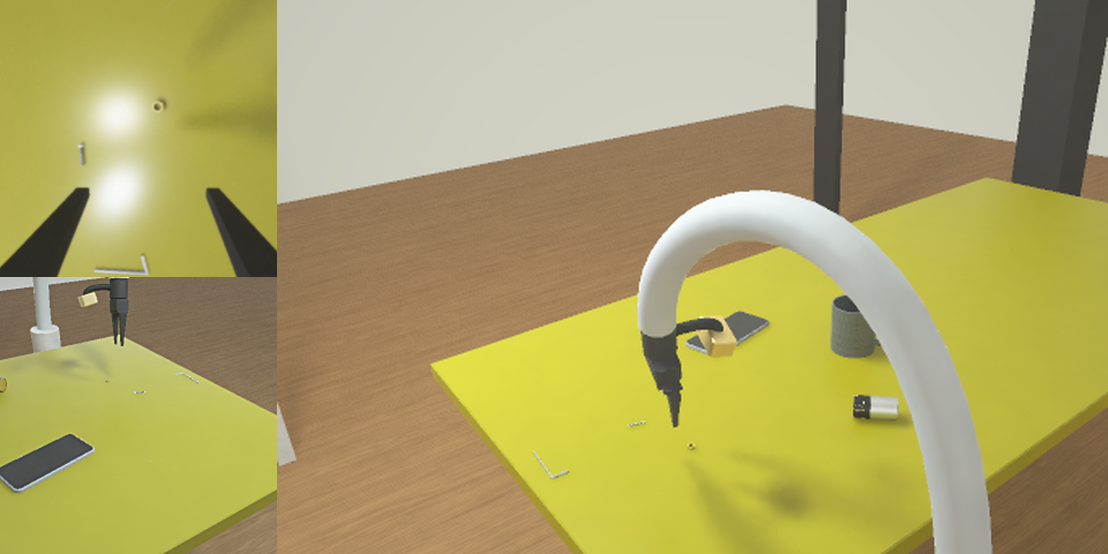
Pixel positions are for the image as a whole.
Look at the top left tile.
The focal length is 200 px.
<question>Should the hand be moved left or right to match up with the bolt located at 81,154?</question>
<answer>left</answer>
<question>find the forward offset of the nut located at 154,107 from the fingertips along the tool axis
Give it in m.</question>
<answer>0.085</answer>
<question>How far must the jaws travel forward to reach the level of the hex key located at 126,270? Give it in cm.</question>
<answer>7.6</answer>
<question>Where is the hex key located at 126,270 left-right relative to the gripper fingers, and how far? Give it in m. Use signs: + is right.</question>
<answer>-0.026</answer>
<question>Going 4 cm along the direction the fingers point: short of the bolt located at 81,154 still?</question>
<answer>yes</answer>
